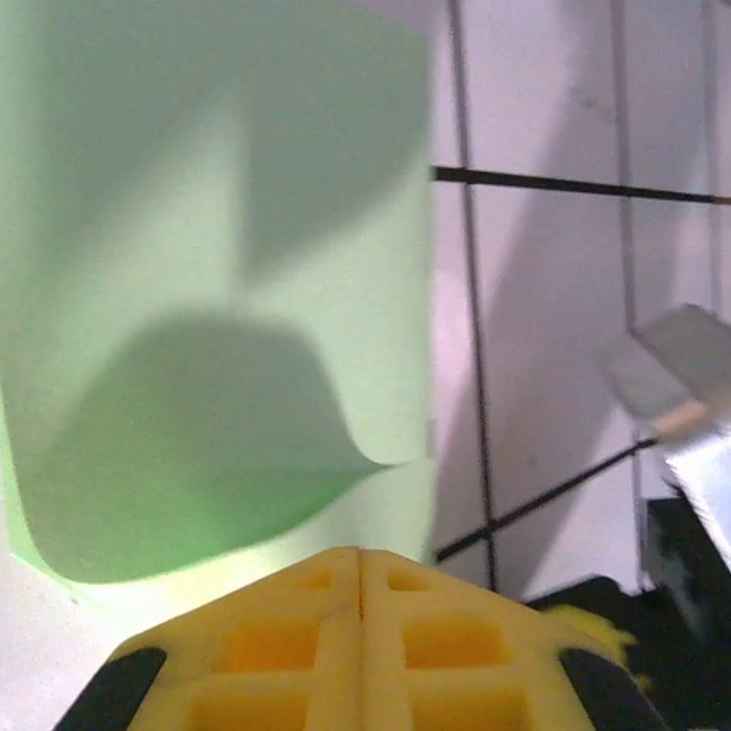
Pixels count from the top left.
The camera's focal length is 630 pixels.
<question>Where does the green paper sheet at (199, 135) sit, left or right, with respect to the gripper?</question>
<answer>My answer: left.</answer>
<question>How far must the end effector move forward until its tips are level with the green paper sheet? I need it in centimeters. Roughly is fine.</question>
<answer>The green paper sheet: 5 centimetres.</answer>
<question>From the end effector's own viewpoint, up or down to point at the green paper sheet?</question>
<answer>Up, in the image.</answer>
